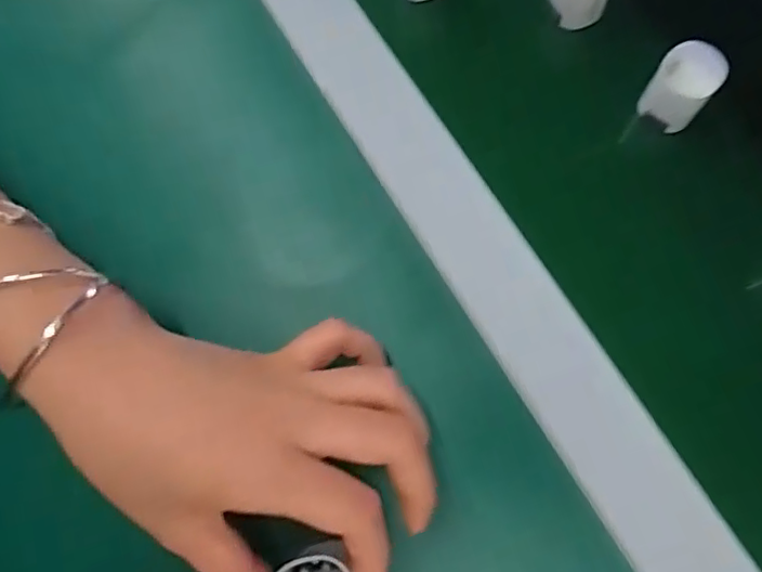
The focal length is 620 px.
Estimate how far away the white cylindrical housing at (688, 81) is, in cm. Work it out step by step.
Edges: (715, 47), (664, 132)
Real span ~ 4.9 cm
Span in pixels = sqrt((715 - 664)**2 + (132 - 47)**2) = 99 px
Distance from the camera = focal length * real span / span in pixels = 620 * 4.9 / 99 = 30.7 cm
